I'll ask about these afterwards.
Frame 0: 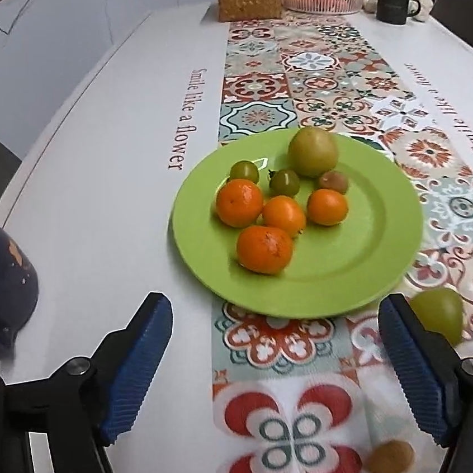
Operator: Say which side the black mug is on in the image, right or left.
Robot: Right
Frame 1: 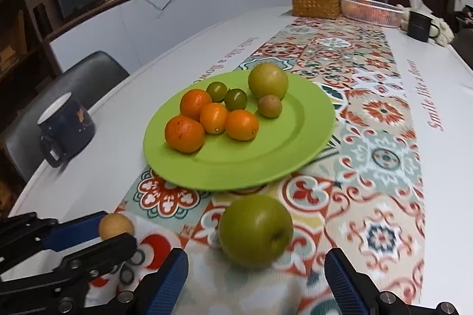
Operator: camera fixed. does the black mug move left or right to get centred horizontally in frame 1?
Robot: Right
